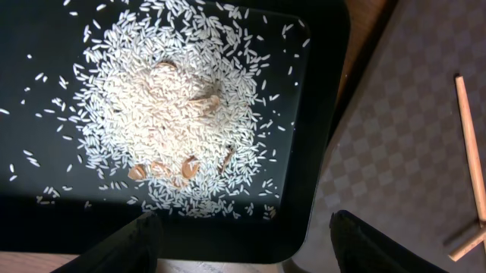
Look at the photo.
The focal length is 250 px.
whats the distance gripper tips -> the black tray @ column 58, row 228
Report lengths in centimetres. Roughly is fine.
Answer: 16 cm.
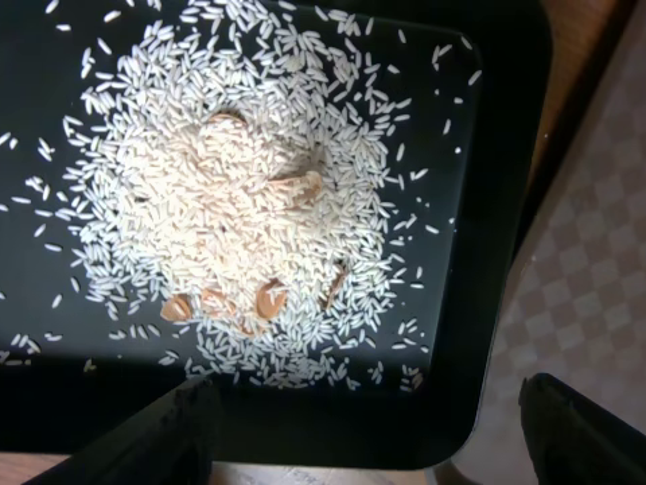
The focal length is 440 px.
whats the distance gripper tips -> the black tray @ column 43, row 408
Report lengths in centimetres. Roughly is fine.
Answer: 16 cm.
